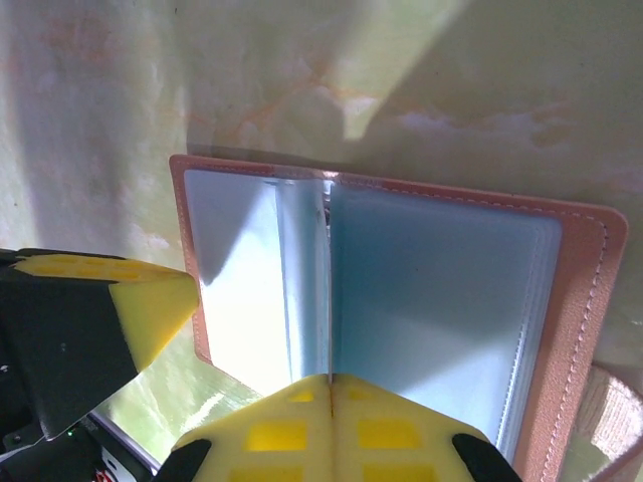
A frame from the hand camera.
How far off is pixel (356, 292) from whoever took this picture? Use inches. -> 5.2 in
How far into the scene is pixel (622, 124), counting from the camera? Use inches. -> 3.2 in
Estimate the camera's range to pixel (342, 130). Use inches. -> 4.8 in
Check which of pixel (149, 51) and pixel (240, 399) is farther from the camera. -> pixel (240, 399)
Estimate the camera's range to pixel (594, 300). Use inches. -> 3.7 in
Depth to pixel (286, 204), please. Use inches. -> 5.4 in
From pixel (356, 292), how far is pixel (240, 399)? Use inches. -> 4.3 in
